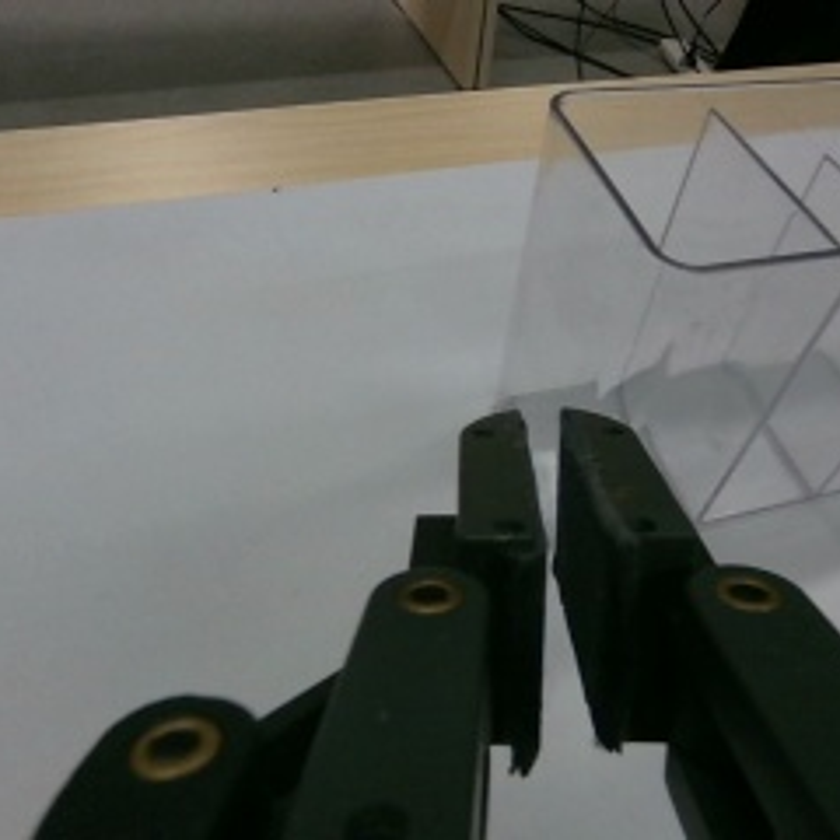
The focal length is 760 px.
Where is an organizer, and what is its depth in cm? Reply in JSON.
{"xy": [806, 267], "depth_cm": 15.0}
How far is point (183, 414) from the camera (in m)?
0.223
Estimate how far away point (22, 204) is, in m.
0.310
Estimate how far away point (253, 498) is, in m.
0.208
